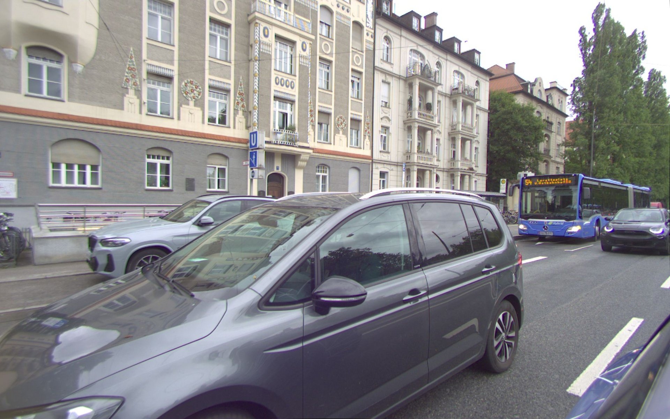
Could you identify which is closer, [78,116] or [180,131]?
[78,116]

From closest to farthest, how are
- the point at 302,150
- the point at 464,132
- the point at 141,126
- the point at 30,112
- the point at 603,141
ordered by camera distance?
the point at 30,112 < the point at 141,126 < the point at 302,150 < the point at 464,132 < the point at 603,141

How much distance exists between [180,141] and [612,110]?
49.6 meters

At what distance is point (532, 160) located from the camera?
42392 mm

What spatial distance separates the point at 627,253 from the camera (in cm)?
1098

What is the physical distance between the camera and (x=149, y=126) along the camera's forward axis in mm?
17782

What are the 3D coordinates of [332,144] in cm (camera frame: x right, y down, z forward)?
(13, -440, 2593)

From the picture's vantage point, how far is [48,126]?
15.3 m

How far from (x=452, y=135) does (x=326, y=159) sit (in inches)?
684

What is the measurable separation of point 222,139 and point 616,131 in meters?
44.2

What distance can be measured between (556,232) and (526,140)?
3557 cm

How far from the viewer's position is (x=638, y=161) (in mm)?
46045

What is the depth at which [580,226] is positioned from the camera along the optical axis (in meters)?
14.5

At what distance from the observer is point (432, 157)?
32.5 metres

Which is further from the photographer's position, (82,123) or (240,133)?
(240,133)

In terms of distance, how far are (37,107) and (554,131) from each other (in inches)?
2393

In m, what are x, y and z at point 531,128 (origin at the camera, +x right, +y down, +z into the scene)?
(22.93, -8.45, 39.53)

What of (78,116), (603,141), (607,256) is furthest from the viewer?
(603,141)

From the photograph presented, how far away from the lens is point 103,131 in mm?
16600

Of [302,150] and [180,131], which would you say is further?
[302,150]

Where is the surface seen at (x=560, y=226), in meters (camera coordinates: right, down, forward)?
(9.76, 0.86, 14.69)

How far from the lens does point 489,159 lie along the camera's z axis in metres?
49.8

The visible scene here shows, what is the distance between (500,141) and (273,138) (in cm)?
3128
